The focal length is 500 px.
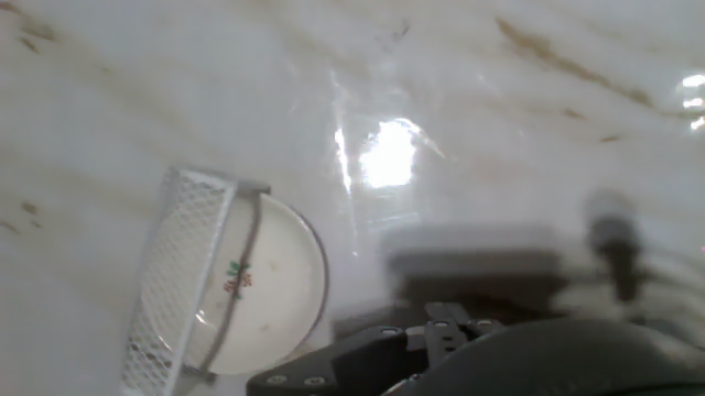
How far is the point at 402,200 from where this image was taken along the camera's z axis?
0.937 feet

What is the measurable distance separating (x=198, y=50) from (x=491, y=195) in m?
0.19

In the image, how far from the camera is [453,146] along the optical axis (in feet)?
0.93

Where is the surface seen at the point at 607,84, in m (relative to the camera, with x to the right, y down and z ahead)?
(0.138, -0.064, 0.278)

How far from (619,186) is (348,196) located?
151mm

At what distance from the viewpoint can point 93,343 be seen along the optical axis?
298 mm

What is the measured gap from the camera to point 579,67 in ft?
0.92

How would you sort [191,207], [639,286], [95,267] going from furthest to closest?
[95,267], [639,286], [191,207]

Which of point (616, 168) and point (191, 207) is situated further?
point (616, 168)

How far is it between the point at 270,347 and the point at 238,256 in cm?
5.6

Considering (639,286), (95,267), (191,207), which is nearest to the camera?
(191,207)

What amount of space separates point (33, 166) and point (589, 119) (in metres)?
0.33

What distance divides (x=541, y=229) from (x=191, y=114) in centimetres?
21.2

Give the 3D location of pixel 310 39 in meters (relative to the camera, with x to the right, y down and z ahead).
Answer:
(-0.029, -0.093, 0.289)

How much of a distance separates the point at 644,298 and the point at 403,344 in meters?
0.20

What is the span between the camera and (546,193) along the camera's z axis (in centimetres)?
28.0

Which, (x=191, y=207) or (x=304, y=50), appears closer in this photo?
(x=191, y=207)

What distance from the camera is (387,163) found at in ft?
0.94

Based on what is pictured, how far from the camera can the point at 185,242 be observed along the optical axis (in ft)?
0.75

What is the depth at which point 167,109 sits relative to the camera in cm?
29.5

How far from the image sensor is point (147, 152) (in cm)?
29.6

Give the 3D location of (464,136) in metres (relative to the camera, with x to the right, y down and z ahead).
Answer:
(0.060, -0.036, 0.283)

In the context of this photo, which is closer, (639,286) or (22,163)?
(639,286)
